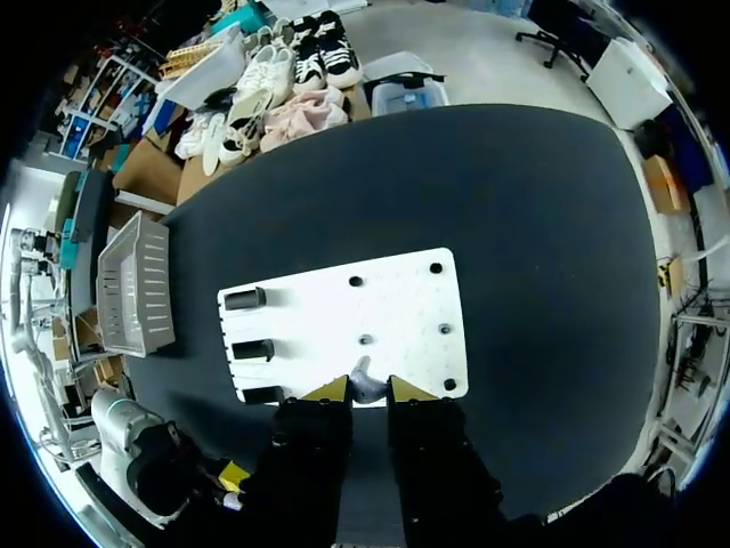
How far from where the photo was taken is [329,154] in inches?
10.32

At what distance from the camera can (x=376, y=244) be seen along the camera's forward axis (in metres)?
0.25

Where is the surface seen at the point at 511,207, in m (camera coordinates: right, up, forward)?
(0.155, 0.087, 0.221)

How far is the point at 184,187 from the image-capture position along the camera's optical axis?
630mm

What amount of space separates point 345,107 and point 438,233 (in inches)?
19.13

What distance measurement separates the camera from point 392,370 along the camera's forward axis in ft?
0.78

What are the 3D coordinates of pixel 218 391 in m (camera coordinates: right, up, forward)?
(-0.237, -0.163, 0.296)

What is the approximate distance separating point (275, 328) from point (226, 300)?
69 millimetres

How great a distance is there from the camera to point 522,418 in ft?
0.71

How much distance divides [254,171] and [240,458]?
466 millimetres

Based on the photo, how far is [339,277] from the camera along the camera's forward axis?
0.25 meters

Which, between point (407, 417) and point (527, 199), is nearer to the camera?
point (407, 417)

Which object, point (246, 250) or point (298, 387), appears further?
point (246, 250)

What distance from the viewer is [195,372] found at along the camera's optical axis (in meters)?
0.31

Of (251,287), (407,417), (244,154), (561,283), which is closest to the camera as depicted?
(407,417)

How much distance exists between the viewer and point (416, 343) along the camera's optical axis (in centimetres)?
23.4

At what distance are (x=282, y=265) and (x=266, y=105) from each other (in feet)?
1.86
